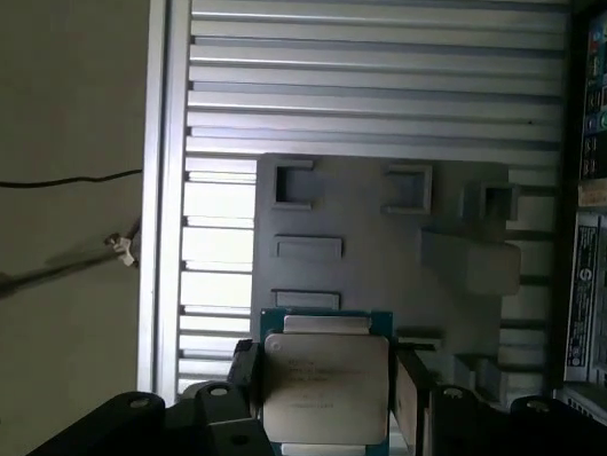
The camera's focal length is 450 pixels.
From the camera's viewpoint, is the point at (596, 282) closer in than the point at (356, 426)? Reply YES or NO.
NO
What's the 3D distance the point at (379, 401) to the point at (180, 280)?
roughly 280 millimeters
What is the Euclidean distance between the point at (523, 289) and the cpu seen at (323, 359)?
roughly 311 millimeters
